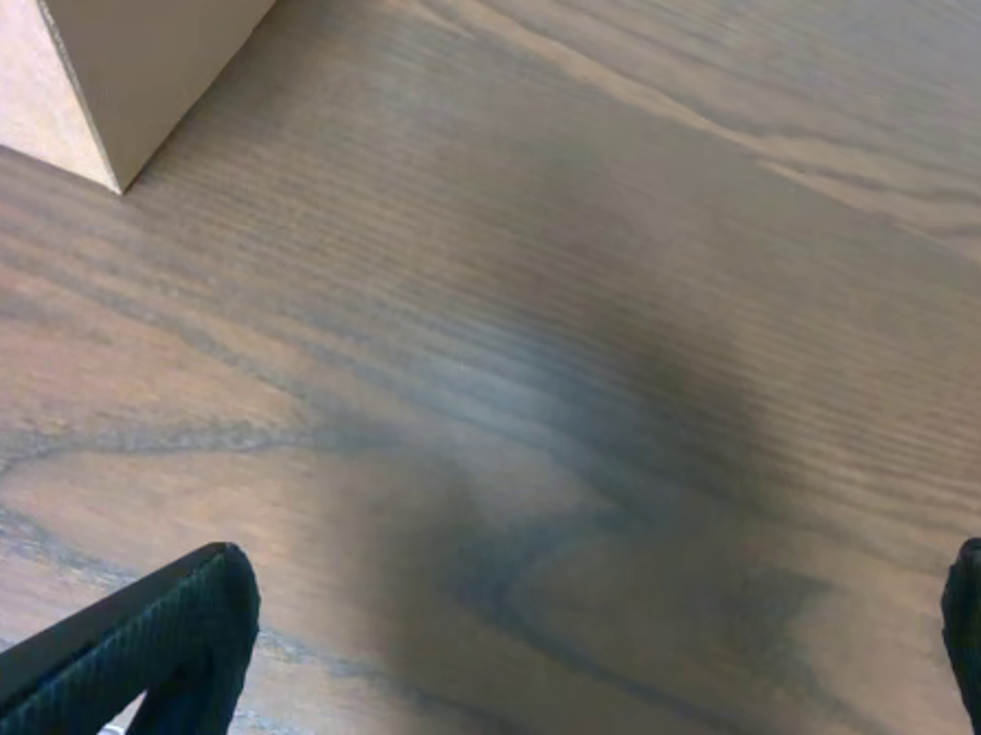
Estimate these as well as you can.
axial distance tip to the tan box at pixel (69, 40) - 12 cm.
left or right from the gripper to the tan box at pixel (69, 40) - Left.
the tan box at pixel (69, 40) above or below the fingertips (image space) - Above.
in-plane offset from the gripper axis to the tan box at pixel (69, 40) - 13 cm left, 7 cm up.
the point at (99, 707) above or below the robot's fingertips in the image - Below.
